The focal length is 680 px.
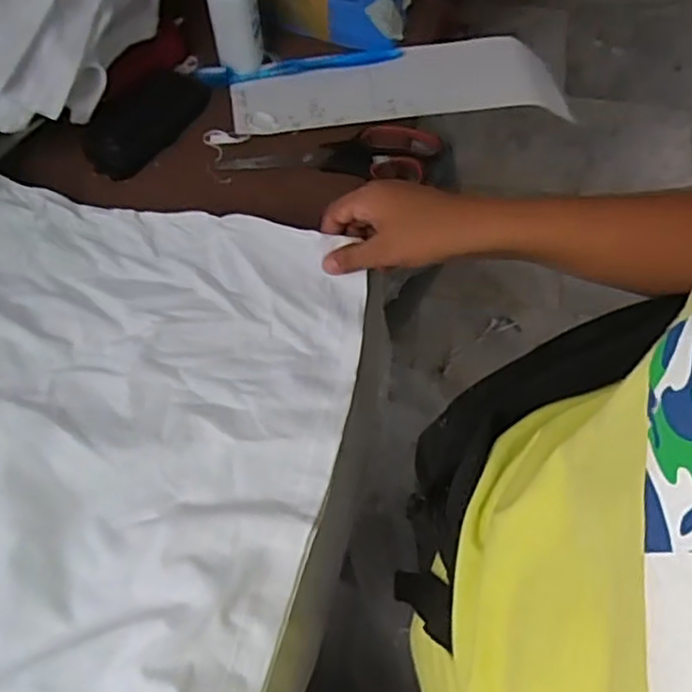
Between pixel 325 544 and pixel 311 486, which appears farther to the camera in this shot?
pixel 325 544

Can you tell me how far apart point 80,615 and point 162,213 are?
0.287 metres

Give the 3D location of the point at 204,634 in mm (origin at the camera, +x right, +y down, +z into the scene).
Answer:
(-85, 173, 407)

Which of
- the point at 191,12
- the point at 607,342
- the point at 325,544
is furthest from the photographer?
the point at 191,12

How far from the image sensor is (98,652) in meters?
0.405

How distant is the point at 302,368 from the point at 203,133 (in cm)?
23.5

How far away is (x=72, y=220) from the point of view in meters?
0.523

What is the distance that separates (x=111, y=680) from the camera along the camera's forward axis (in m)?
0.401

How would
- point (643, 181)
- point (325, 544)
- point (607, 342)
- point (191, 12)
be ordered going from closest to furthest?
point (607, 342) → point (325, 544) → point (191, 12) → point (643, 181)

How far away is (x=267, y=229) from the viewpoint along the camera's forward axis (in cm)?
49.9

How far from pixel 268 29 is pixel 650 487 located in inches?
21.65

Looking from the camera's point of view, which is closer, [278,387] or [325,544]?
[278,387]

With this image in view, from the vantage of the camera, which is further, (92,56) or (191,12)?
(191,12)

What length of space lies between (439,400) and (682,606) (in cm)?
79.8

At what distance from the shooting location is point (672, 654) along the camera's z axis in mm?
179

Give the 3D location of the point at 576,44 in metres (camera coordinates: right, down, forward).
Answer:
(0.560, -0.734, 1.650)

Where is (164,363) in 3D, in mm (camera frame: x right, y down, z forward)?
(-129, 12, 483)

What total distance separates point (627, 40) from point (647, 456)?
5.795 feet

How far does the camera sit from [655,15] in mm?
1713

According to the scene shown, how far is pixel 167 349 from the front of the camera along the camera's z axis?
19.15 inches

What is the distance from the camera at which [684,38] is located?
1681mm

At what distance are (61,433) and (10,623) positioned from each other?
11.7cm

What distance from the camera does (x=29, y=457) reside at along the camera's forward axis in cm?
44.1
